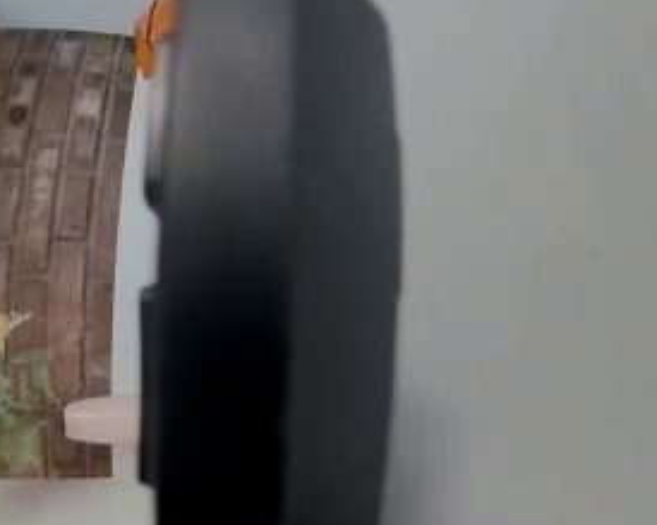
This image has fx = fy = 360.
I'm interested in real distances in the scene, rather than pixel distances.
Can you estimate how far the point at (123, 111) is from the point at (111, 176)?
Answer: 0.132 m
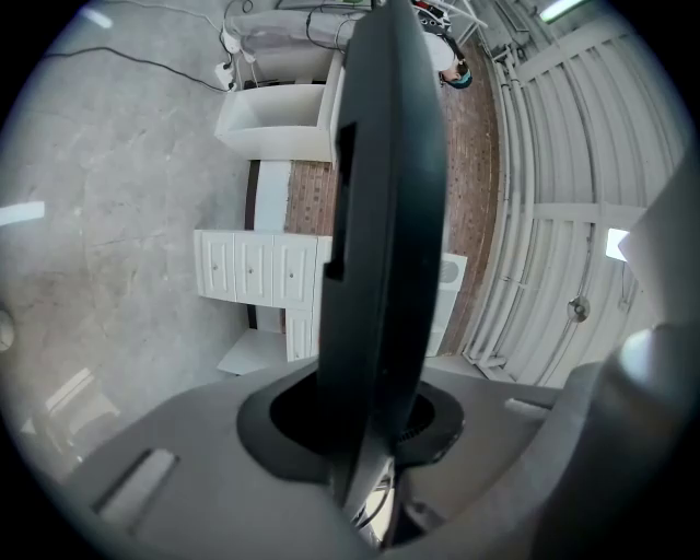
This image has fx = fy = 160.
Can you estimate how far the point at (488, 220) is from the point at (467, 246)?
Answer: 0.419 m
